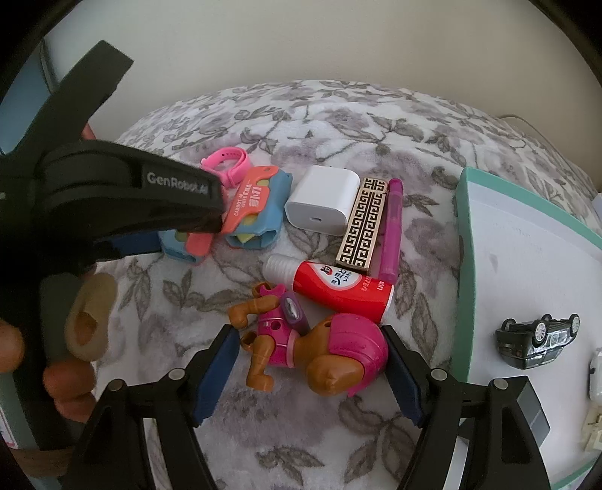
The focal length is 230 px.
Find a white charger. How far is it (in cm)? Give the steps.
Location: (322, 200)
Edges: (294, 189), (352, 208)
Span in the image = sqrt((352 - 294)^2 + (208 - 189)^2) = 61 px
Real span: about 4.1 cm
Depth = focal length * real span / span in the image = 230 * 4.1 / 61 = 15.5 cm
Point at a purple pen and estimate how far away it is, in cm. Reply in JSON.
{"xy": [391, 230], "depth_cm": 13.6}
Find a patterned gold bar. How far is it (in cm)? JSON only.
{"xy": [363, 222], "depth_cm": 14.3}
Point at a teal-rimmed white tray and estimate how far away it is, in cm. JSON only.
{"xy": [467, 264], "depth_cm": 11.2}
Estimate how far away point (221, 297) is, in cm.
14.6
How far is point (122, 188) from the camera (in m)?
0.050
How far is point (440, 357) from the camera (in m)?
0.109
